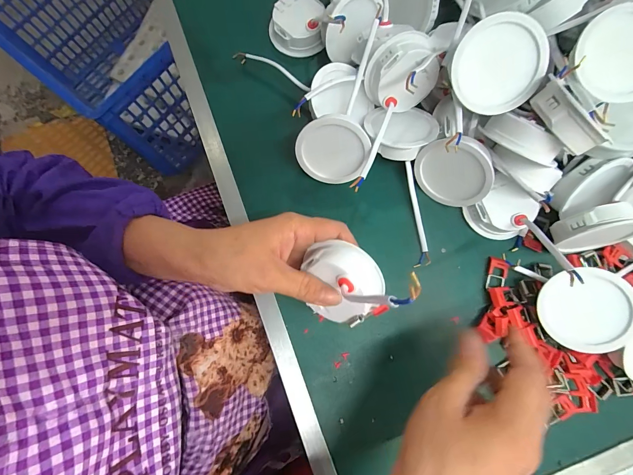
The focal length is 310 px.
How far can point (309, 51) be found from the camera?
0.361 metres

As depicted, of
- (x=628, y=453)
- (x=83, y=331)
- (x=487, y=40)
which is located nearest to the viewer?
(x=83, y=331)

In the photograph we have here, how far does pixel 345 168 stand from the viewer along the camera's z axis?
0.312 meters

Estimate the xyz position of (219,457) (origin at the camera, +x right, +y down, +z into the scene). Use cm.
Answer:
(-9.5, 21.6, 30.5)

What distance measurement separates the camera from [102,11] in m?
1.109

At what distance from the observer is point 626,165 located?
272 millimetres

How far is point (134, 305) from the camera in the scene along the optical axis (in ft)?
0.722

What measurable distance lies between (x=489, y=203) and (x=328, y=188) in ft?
0.524

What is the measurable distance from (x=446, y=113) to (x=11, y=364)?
0.374 metres

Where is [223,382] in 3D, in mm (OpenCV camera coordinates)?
(-89, 139, 298)

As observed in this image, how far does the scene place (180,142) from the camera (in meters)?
1.107

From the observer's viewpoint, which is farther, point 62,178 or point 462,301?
point 462,301

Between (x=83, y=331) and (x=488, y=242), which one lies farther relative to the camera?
(x=488, y=242)

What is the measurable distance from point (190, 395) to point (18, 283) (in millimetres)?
160

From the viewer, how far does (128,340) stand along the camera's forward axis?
212 mm

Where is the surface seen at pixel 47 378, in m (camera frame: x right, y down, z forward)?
(-0.148, 0.078, 0.171)

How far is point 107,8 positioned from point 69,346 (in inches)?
56.12

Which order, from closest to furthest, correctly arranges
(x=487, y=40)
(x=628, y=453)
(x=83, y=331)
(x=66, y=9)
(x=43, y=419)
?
(x=43, y=419)
(x=83, y=331)
(x=487, y=40)
(x=628, y=453)
(x=66, y=9)

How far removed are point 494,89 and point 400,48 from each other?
0.087 m

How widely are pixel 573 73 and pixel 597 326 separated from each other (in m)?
0.210

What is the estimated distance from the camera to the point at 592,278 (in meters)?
0.269

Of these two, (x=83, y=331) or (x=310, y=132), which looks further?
(x=310, y=132)

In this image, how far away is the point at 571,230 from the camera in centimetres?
27.3
